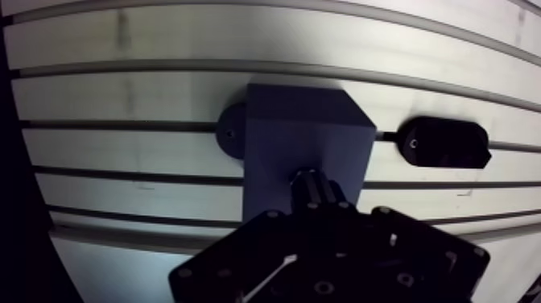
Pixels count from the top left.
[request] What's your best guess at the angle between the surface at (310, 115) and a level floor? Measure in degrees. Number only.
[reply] 89
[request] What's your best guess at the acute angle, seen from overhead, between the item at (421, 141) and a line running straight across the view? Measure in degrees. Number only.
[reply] 10
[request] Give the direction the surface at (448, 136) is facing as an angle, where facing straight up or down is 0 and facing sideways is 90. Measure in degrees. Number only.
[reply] 64
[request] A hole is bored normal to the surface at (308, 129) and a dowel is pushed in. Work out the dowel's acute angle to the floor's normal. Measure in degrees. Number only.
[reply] 8
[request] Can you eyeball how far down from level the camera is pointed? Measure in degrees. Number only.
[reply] 61
